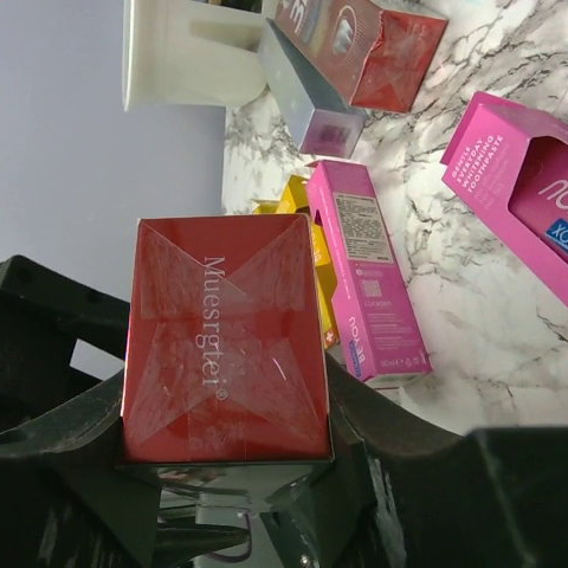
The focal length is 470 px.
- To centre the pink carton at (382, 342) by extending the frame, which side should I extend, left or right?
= right
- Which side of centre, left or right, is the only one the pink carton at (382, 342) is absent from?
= left
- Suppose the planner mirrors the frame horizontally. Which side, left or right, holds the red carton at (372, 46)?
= left
